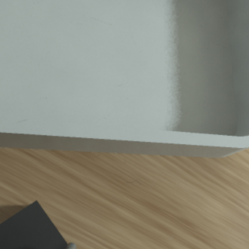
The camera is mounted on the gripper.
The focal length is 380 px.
Straight-line distance, pixel (86, 226) to the tray seen at (68, 52), in inches? Just the number.
3.3
How far is pixel (117, 51) from the block seen at (25, 243), in inches? Just the number.
4.0
How far does the block seen at (25, 243) lie from the point of view of this shot, in inches? Just the number.
5.6
How much is the distance from pixel (66, 192) to pixel (46, 148), in inches? Just the number.
0.8
